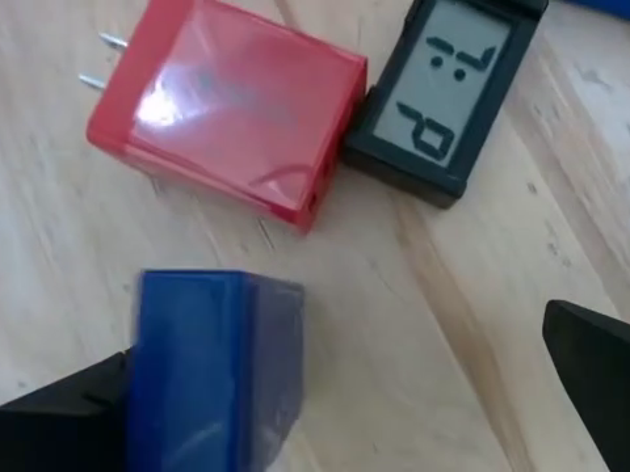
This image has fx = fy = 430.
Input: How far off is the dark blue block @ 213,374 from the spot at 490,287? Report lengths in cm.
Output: 8.6
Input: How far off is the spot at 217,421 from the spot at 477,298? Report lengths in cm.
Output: 8.3
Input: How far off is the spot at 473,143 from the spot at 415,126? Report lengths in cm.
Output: 1.6
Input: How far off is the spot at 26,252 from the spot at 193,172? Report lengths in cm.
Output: 6.4
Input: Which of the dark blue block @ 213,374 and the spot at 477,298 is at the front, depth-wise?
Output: dark blue block @ 213,374
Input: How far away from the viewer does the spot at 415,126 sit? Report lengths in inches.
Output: 4.3
